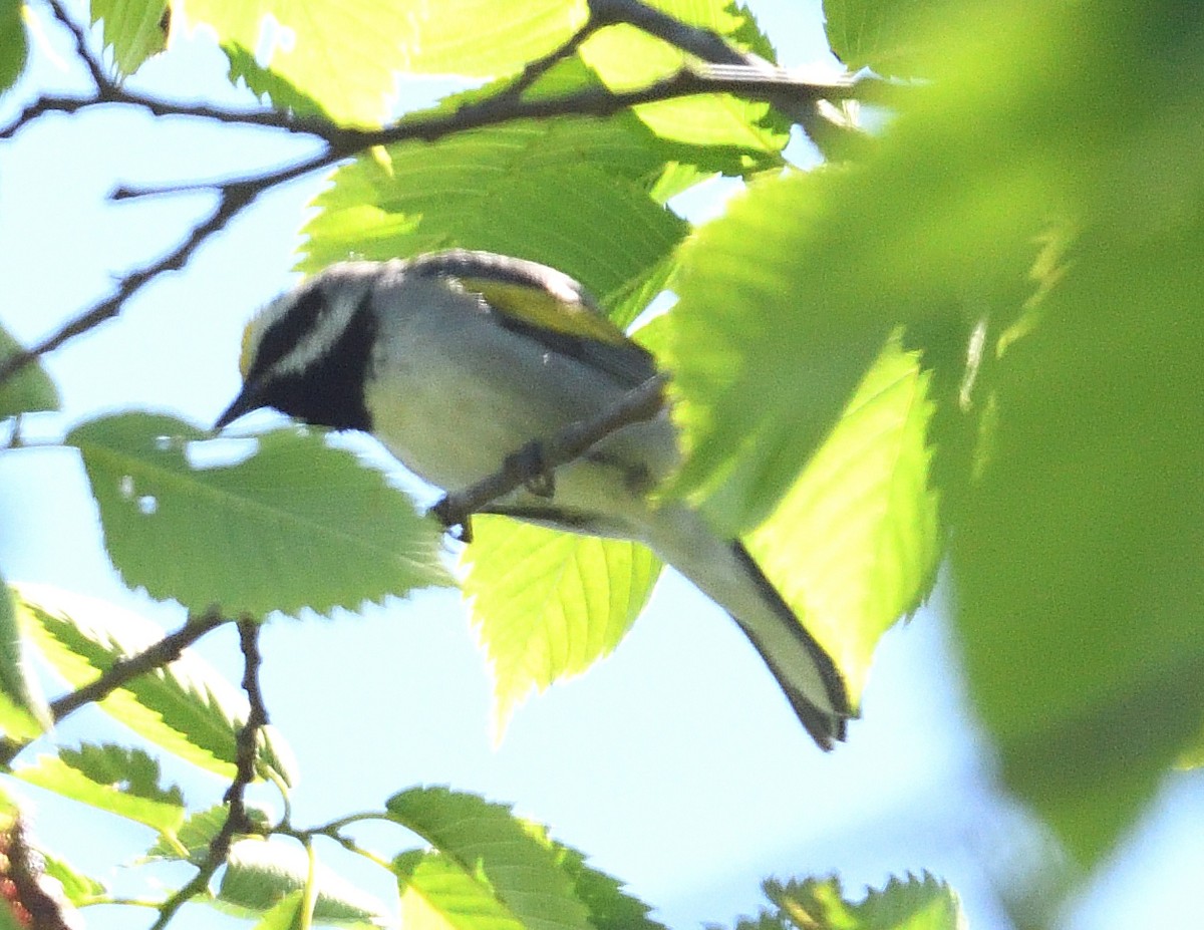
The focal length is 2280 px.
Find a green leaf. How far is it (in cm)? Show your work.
Location: (508, 203)
Opposite edges: (317, 203), (670, 214)
Apparent size = sqrt((670 - 317)**2 + (214 - 203)**2) = 353 px
Real size ~ 4.8 cm
Distance from the camera = focal length * real size / apparent size = 2280 * 4.8 / 353 = 31.0 cm
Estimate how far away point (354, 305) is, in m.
0.405
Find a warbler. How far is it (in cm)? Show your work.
Location: (504, 399)
Opposite edges: (301, 283), (850, 712)
Apparent size = sqrt((850 - 301)**2 + (712 - 283)**2) = 697 px
Real size ~ 11.8 cm
Distance from the camera = focal length * real size / apparent size = 2280 * 11.8 / 697 = 38.6 cm
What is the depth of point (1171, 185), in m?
0.158
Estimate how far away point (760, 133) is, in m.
0.294
